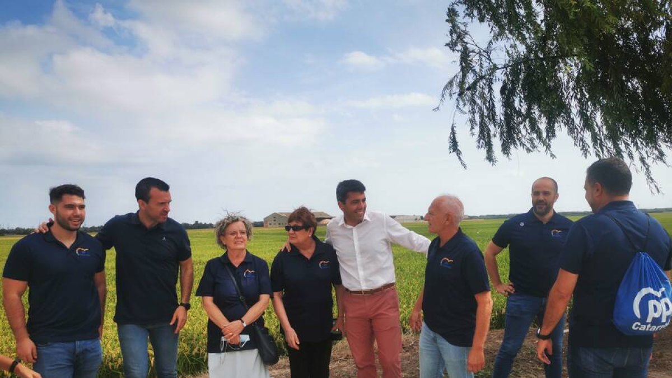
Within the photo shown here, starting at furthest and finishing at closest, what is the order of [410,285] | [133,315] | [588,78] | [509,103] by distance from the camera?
1. [410,285]
2. [509,103]
3. [588,78]
4. [133,315]

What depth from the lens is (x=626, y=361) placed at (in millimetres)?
3355

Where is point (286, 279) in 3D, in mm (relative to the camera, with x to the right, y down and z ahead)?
(-450, 819, 4785)

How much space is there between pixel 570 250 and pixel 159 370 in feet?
12.0

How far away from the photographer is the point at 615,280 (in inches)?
130

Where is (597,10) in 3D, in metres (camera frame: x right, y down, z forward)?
(3.16, -2.16, 6.38)

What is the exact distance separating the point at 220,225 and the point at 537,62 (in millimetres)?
5503

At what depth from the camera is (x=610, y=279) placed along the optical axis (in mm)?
3322

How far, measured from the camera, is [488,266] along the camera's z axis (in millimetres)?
5934

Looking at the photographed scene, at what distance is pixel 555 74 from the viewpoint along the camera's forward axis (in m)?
7.62

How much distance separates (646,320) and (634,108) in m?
5.16

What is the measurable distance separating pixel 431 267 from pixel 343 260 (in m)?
1.19

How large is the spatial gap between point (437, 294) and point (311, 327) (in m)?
1.30

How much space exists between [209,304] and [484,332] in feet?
7.34

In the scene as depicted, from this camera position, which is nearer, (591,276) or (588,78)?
(591,276)

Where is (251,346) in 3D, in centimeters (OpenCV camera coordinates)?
(-71, 132, 442)

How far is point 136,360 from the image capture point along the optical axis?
468cm

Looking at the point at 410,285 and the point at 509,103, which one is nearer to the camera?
the point at 509,103

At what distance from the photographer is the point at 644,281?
3.22 meters

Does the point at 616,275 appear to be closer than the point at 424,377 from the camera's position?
Yes

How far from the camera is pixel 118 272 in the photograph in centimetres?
478

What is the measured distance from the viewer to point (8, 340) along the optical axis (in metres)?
8.33

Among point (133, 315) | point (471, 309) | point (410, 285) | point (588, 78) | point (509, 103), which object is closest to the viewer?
point (471, 309)
